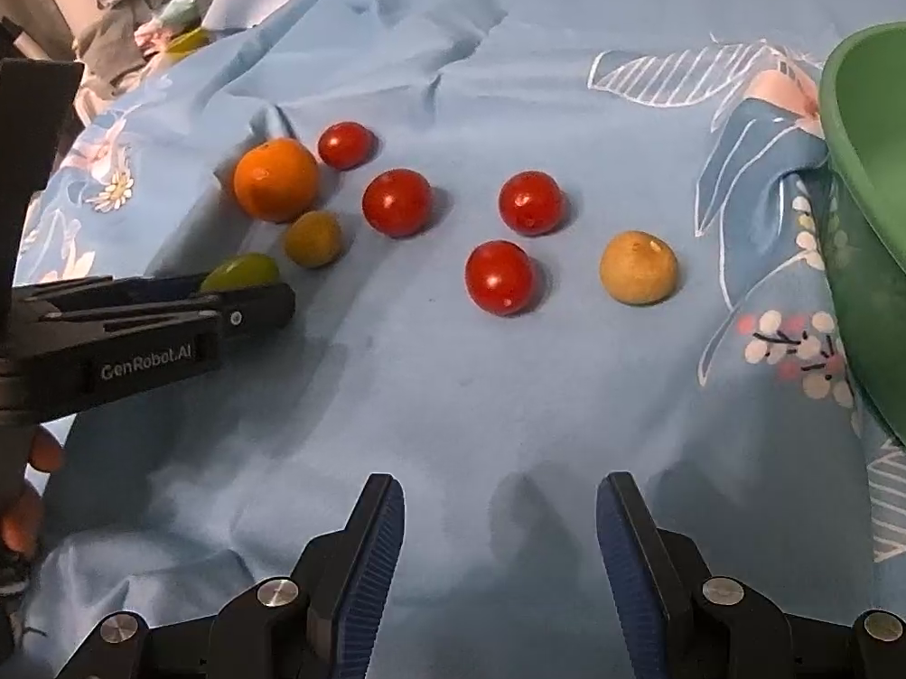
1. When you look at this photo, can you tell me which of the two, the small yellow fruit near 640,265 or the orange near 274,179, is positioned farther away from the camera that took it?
Looks like the orange.
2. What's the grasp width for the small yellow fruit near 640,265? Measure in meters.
Close to 0.027 meters.
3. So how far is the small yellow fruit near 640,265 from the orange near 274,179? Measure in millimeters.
Close to 184 millimeters.
